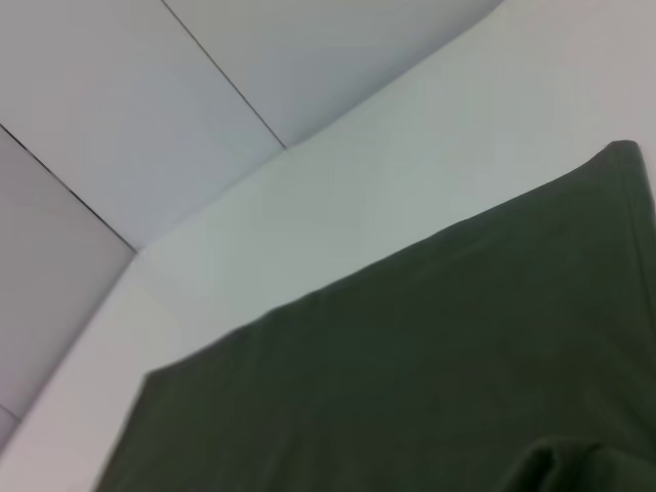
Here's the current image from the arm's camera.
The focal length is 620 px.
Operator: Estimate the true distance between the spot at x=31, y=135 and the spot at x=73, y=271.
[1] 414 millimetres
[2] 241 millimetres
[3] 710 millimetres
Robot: [2]
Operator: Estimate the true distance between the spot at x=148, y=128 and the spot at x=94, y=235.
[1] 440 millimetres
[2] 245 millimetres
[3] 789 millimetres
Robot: [2]
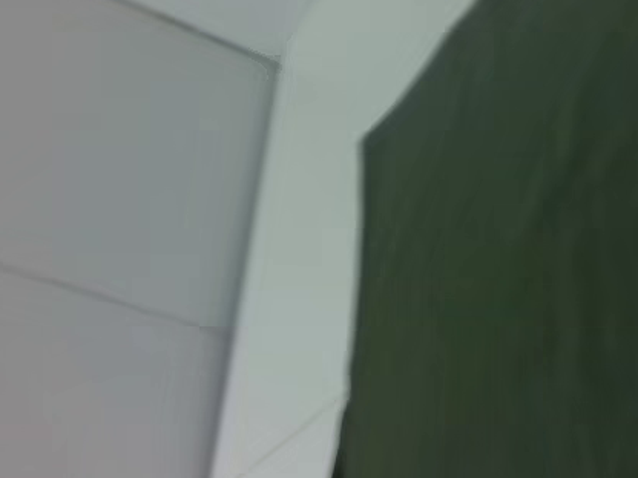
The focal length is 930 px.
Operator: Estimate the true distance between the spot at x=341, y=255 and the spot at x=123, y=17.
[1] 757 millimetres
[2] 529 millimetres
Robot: [2]
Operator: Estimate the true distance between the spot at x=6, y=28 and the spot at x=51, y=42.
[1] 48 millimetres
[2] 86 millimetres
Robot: [1]
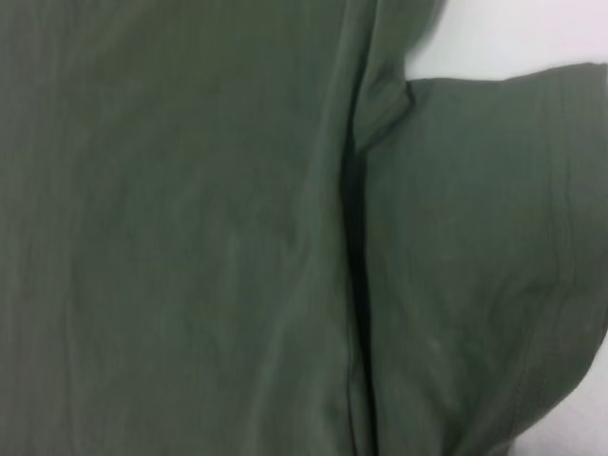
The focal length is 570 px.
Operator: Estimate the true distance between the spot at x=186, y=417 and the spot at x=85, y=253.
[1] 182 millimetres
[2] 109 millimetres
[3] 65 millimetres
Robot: [2]
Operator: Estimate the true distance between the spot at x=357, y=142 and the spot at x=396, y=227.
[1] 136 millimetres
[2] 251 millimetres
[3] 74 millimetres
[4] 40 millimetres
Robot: [4]
